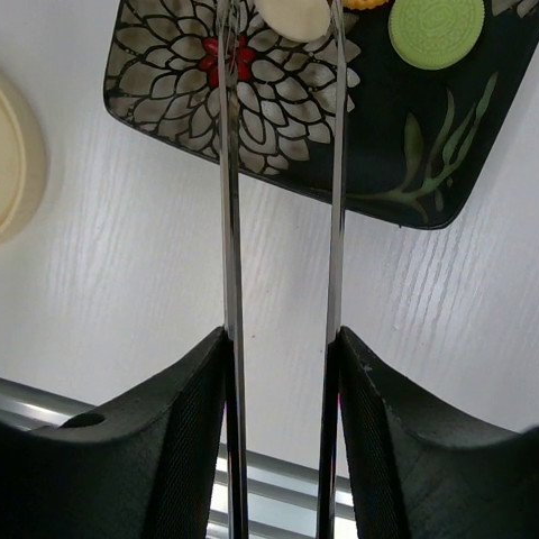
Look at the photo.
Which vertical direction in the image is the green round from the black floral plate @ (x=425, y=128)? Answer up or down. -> Up.
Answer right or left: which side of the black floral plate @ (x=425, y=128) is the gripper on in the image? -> Left.
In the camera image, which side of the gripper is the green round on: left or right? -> Right.
